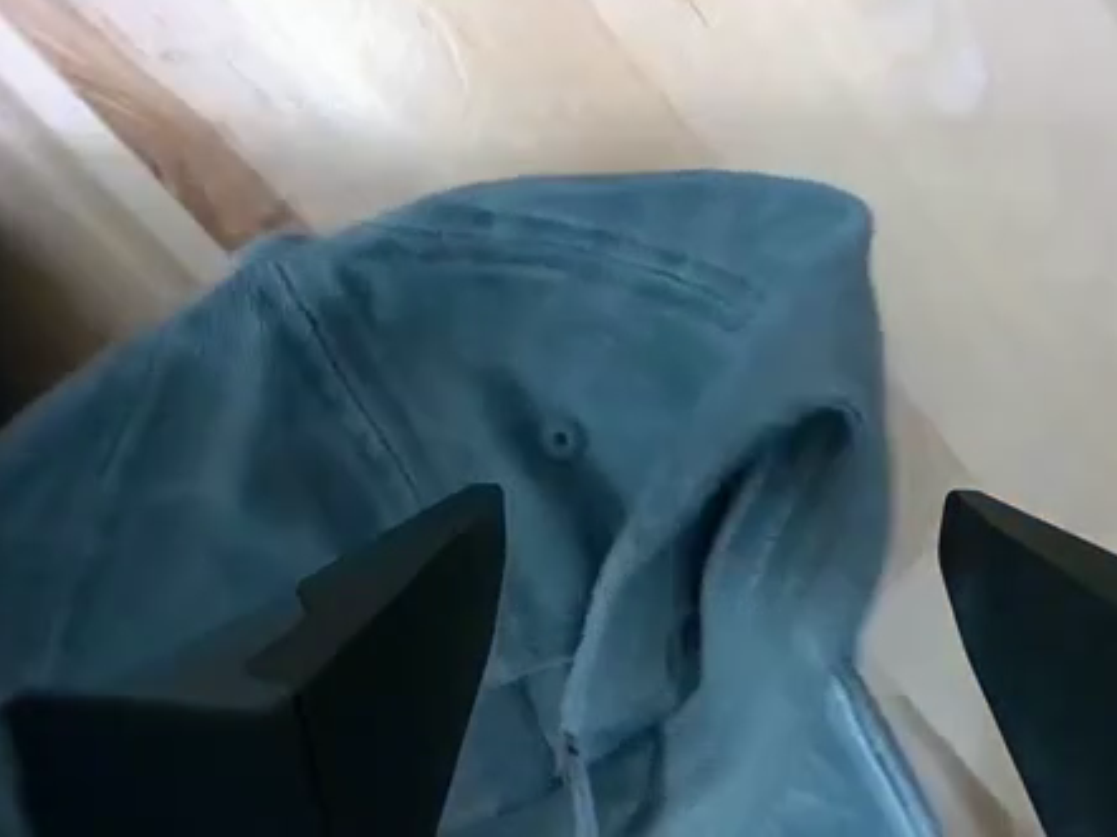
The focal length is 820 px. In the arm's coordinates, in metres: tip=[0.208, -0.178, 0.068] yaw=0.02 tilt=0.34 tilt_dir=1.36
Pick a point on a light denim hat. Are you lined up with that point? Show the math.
Light denim hat: pixel (587, 408)
Spot straight below the gripper: (700, 485)
Offset right in the picture ≈ -0.022 m
Offset up in the picture ≈ 0.014 m
Picture right, in the arm's axes = (cos(yaw), sin(yaw)) = (cos(0.02), sin(0.02)) = (1.000, 0.020)
Picture up, in the arm's axes = (-sin(yaw), cos(yaw)) = (-0.020, 1.000)
Move = offset right × picture right + offset up × picture up = -0.022 × (1.000, 0.020) + 0.014 × (-0.020, 1.000) = (-0.022, 0.014) m
Target = tip + move = (0.208, -0.178) + (-0.022, 0.014) = (0.186, -0.164) m
Length of the move = √((-0.022)² + 0.014²) = 0.026 m
Lined up (within 0.02 m)? 0.026 ≥ 0.02, so no
